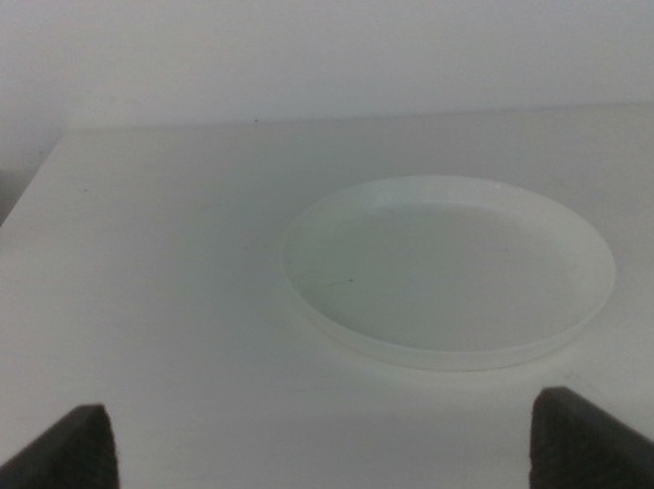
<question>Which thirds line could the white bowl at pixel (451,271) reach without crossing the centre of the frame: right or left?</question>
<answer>Right</answer>
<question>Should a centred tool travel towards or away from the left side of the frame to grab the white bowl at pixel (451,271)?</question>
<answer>Away from</answer>
